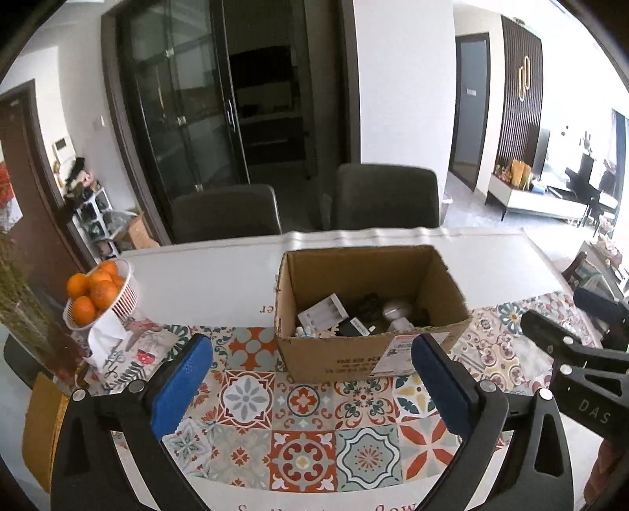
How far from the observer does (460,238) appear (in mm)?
604

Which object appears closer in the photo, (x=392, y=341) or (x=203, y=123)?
(x=392, y=341)

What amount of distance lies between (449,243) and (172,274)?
760 mm

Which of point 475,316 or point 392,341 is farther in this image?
point 475,316

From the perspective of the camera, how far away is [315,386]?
1.159 ft

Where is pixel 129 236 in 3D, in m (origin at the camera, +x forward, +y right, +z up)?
(1.391, -1.329, 0.226)

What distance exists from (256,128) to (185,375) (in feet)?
11.104

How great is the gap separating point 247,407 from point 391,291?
1.022 ft

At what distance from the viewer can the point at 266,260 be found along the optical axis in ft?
1.937

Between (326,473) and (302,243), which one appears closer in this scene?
(326,473)

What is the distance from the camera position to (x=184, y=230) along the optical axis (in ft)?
2.359

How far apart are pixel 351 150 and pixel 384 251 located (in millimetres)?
1125

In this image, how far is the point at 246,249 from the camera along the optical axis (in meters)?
0.631

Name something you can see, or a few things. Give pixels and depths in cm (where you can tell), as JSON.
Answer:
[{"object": "round white gadget", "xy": [397, 310], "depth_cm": 40.0}, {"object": "table", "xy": [205, 275], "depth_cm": 56.7}, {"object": "white basket", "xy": [120, 300], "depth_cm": 43.2}, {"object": "tissue pack", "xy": [104, 337]}, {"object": "dark adapter", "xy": [355, 326], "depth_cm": 38.5}, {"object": "cardboard box", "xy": [369, 310], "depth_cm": 40.6}]

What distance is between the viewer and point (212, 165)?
4.691ft

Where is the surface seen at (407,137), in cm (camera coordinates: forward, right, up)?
(120.3, 56.2, 76.6)

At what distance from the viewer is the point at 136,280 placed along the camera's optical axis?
573mm

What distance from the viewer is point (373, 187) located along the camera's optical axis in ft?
2.497
